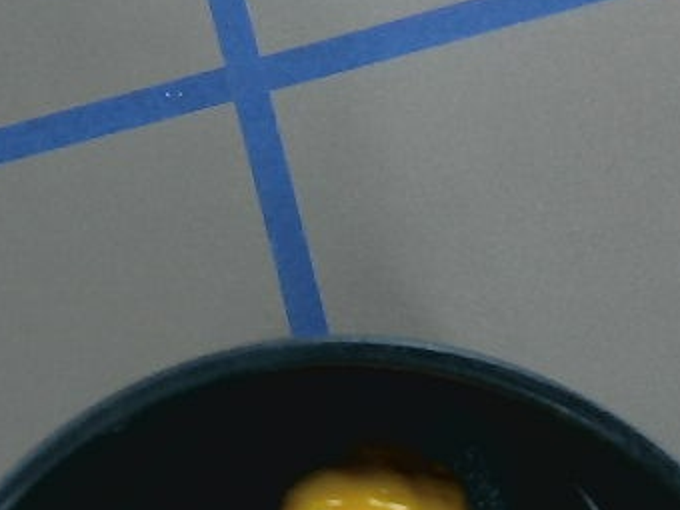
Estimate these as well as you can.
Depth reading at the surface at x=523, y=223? 249 mm
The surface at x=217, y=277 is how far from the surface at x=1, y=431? 73 mm
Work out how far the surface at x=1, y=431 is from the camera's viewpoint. 247 mm
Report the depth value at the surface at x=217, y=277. 249 mm
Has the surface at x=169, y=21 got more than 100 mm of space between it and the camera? yes
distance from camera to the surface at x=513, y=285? 247 mm
